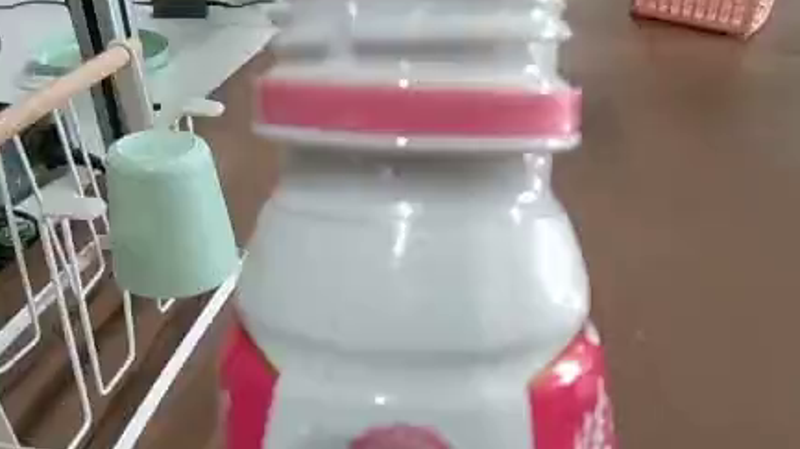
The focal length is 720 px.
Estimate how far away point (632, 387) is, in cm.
50.6
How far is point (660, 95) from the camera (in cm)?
98.5
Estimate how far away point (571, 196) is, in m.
0.730
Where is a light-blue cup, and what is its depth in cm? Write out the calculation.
Location: (174, 250)
Edge pixels: (154, 129), (182, 297)
Span in pixels = sqrt((182 - 154)^2 + (297 - 129)^2) = 170 px
Physical span ≈ 10.1 cm
Distance from the camera = focal length * physical span / span in pixels = 720 * 10.1 / 170 = 42.8 cm
